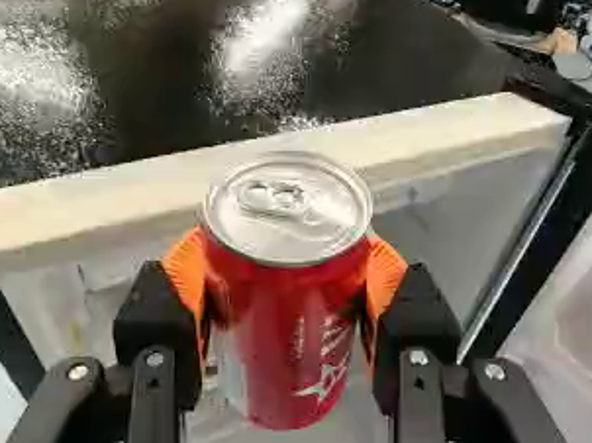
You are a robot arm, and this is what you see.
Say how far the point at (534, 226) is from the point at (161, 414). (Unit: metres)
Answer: About 0.418 m, straight-line.
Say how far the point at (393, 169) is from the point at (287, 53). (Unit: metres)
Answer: About 0.167 m, straight-line.
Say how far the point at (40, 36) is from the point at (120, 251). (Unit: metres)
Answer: About 0.267 m, straight-line.
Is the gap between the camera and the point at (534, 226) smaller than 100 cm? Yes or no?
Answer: yes
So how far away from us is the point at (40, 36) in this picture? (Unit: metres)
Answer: 0.410 m from the camera.
